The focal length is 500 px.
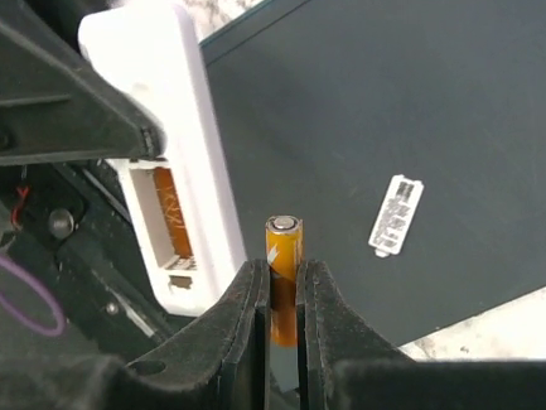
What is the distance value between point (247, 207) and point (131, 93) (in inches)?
9.03

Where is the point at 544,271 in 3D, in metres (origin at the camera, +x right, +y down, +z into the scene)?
(0.192, 0.047, 0.337)

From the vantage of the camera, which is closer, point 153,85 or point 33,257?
point 153,85

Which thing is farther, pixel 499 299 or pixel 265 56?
pixel 265 56

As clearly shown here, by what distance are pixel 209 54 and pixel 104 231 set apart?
21.6 centimetres

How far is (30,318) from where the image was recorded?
54.5 centimetres

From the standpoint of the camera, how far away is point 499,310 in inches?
15.34

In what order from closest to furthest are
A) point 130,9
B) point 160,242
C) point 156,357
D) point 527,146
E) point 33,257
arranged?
point 156,357 → point 130,9 → point 160,242 → point 527,146 → point 33,257

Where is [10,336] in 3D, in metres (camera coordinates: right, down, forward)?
(-0.285, 0.143, 0.558)

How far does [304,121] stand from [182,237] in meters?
0.201

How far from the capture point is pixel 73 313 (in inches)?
20.74

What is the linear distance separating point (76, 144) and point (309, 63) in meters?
0.230

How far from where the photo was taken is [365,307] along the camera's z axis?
382mm

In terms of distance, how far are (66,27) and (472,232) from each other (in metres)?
0.286

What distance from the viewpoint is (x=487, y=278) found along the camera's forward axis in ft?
1.149

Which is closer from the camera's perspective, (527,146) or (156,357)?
(156,357)

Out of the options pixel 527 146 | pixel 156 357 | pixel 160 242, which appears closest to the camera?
pixel 156 357

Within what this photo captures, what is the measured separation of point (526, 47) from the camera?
0.331 meters

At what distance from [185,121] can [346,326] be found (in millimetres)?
118

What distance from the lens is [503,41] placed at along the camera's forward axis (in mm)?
335

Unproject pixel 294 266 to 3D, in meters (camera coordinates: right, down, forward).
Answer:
(0.006, 0.016, 0.131)

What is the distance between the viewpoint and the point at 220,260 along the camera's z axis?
20.4 cm

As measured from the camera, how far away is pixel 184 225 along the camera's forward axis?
0.211 m
